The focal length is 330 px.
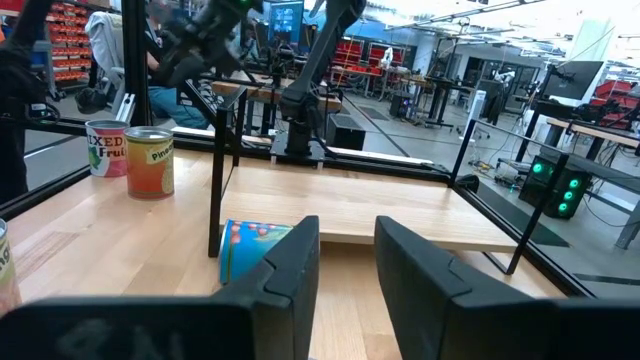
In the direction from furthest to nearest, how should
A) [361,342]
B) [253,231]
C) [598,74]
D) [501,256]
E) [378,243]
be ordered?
[598,74]
[501,256]
[253,231]
[361,342]
[378,243]

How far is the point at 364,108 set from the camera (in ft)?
13.167

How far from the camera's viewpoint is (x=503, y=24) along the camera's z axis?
12.497 feet

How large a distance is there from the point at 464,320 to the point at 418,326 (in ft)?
0.067

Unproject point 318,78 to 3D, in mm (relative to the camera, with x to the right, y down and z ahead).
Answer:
(-7, -222, 705)

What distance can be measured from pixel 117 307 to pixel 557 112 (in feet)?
12.461

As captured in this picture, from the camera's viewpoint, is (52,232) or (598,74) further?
(598,74)

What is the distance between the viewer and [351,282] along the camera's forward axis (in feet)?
1.269

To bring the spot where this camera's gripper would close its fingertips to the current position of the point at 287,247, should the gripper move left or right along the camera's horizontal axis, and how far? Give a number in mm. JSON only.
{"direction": "left", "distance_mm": 19}

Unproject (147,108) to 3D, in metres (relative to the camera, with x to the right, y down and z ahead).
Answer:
(-0.385, -0.161, 0.717)

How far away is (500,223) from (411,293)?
1.914ft

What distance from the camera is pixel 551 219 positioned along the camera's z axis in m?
2.914

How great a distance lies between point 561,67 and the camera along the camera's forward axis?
3.158 metres

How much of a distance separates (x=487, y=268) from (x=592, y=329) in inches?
19.10

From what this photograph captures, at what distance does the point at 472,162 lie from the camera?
139.14 inches

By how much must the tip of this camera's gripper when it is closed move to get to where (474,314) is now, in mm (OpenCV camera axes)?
(14, 3, -57)

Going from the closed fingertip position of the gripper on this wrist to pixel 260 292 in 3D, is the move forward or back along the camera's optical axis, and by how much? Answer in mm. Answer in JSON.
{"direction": "back", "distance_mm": 50}

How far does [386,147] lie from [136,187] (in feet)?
8.618

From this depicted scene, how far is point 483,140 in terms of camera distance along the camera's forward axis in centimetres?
400.1

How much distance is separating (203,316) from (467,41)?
4.705 metres

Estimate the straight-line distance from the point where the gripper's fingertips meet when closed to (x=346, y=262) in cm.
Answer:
32.6

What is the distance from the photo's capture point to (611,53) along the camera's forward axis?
125.17 inches

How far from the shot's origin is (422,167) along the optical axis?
832 mm

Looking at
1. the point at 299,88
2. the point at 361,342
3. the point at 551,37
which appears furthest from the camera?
the point at 551,37

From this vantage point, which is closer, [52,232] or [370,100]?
[52,232]

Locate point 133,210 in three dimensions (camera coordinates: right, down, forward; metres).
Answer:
(-0.266, 0.041, 0.458)

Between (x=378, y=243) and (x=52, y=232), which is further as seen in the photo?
(x=52, y=232)
